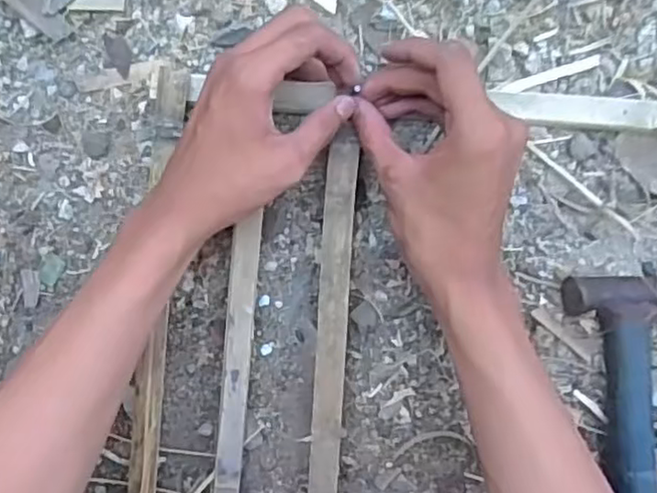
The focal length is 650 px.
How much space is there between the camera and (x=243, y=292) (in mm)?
447

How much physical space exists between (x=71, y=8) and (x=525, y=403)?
0.403 m

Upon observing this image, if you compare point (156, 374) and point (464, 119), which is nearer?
point (464, 119)

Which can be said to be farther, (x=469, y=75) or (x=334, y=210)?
(x=334, y=210)

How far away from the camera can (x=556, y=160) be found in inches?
18.84

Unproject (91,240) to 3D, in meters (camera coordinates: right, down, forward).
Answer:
(-0.175, -0.005, 0.464)

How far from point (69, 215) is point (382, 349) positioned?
0.249m

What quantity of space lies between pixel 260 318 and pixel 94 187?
154 mm

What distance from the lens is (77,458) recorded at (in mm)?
319

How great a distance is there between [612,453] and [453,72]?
0.915 ft

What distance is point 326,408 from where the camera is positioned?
0.449 meters

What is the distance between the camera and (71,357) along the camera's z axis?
1.063 feet

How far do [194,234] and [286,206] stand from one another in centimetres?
10.9

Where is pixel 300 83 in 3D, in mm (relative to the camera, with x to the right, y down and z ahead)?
(-21, -111, 458)

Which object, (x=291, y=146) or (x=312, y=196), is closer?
(x=291, y=146)

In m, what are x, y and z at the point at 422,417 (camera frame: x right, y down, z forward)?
(0.066, 0.123, 0.475)

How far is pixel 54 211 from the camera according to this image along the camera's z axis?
46.1 centimetres

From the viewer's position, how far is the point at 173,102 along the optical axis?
0.446 metres

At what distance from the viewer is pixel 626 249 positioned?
1.621 ft

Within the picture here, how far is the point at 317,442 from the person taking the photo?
449 mm

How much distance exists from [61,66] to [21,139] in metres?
0.061
